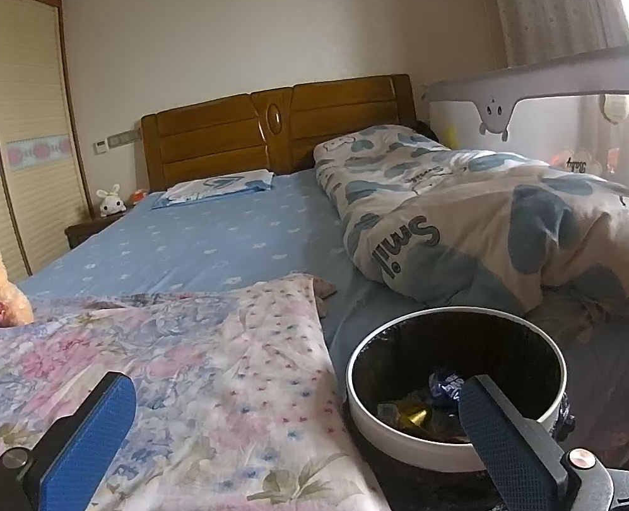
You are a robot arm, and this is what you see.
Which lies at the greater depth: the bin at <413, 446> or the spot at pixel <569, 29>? the spot at pixel <569, 29>
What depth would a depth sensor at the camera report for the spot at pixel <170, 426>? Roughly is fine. 12 inches
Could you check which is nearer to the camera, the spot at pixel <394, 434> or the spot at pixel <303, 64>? the spot at pixel <394, 434>
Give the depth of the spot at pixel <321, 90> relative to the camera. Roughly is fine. 89 inches
